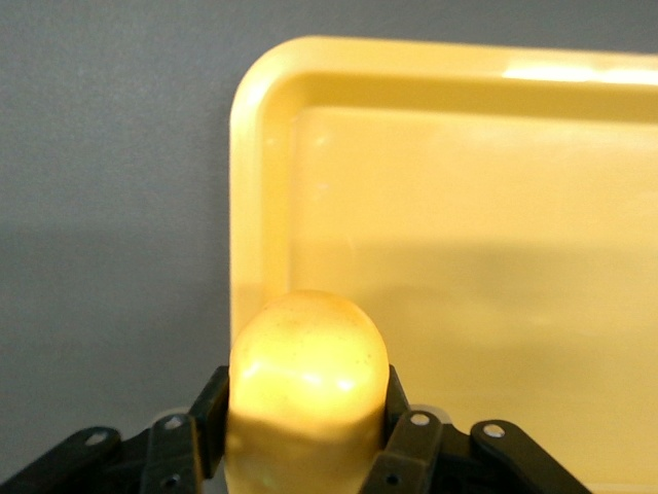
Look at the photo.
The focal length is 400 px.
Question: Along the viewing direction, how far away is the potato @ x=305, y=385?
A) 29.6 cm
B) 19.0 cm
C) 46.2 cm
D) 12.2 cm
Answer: D

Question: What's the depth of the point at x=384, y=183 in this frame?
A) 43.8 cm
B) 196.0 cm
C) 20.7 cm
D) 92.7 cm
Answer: C

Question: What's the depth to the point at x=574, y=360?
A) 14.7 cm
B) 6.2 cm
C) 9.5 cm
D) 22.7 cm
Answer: D

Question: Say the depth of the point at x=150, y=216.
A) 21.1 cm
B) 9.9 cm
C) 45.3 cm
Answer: A

